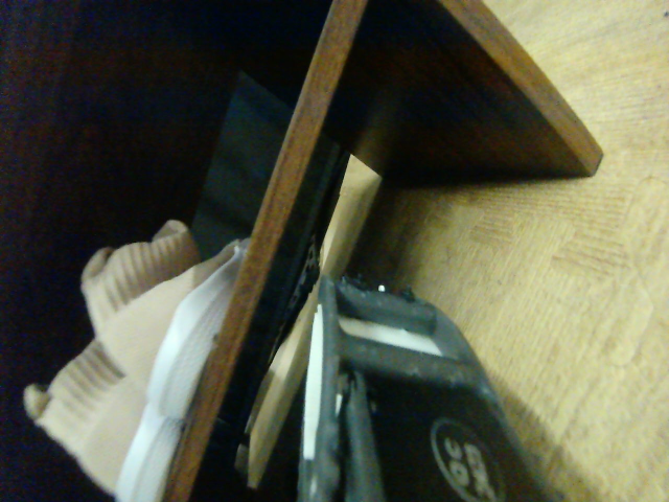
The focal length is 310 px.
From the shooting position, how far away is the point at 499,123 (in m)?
0.132

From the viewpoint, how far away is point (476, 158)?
0.174 metres

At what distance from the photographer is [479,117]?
0.446 feet

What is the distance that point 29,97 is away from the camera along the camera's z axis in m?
0.158

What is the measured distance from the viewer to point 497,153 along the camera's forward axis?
0.156 meters

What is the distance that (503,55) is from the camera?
4.02 inches

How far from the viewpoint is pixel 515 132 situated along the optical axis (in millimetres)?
131

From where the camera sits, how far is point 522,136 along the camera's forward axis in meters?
0.131
